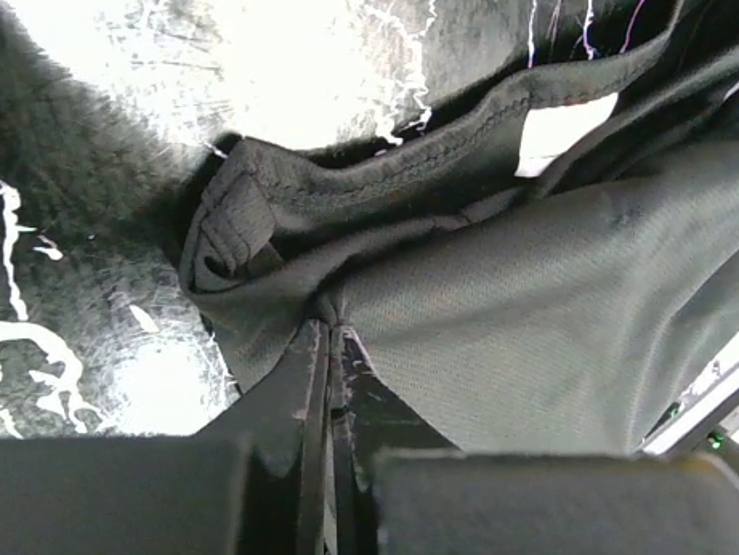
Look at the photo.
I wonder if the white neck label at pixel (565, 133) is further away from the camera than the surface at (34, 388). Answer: Yes
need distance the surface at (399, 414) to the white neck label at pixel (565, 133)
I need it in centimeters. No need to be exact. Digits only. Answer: 13
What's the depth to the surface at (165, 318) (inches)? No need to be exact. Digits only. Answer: 6
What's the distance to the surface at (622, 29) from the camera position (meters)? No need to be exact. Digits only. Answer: 0.20
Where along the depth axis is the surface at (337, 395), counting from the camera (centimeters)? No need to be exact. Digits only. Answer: 10
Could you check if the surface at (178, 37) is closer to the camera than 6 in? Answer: Yes
